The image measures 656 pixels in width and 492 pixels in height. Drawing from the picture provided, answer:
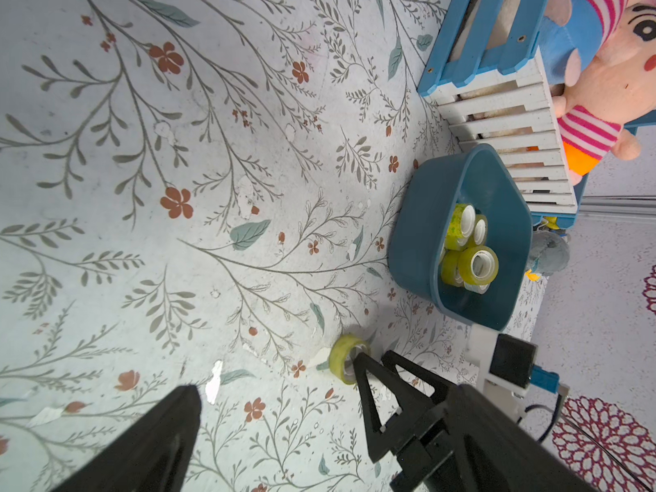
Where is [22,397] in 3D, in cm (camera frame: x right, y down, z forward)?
(-15.6, 7.3, 14.2)

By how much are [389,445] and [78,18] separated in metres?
0.325

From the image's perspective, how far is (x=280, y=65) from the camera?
19.6 centimetres

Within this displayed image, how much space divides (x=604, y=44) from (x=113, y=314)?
19.33 inches

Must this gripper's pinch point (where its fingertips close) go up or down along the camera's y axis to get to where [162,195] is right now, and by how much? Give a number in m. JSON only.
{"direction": "up", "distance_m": 0.078}

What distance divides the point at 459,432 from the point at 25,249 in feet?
0.664

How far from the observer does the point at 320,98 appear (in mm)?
220

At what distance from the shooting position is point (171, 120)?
16.2 centimetres

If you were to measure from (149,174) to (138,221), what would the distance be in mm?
26

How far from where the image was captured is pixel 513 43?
0.231 metres

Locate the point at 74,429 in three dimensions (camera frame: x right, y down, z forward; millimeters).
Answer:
(-143, 97, 157)

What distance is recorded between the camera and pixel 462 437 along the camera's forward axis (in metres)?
0.088

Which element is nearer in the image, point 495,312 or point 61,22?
point 61,22

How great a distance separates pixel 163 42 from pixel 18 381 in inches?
7.21

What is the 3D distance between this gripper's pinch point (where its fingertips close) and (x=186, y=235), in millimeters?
134

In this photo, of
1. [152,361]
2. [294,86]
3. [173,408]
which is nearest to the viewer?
[173,408]

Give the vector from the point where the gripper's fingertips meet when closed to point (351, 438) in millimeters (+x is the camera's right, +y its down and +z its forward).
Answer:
(26, 155, 220)

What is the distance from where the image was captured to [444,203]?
254 millimetres

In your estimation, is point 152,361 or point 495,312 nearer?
point 152,361

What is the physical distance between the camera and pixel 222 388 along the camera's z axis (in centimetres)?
20.8

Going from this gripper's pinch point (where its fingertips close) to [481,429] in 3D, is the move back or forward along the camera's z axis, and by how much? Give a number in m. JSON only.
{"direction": "back", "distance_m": 0.019}

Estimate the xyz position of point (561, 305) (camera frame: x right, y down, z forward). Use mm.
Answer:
(665, 157, 775)

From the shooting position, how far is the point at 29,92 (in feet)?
0.418

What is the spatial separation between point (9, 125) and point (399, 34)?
0.953 feet

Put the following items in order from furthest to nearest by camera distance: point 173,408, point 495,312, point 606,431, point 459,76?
point 606,431
point 495,312
point 459,76
point 173,408

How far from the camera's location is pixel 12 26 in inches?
4.77

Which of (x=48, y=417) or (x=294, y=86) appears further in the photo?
(x=294, y=86)
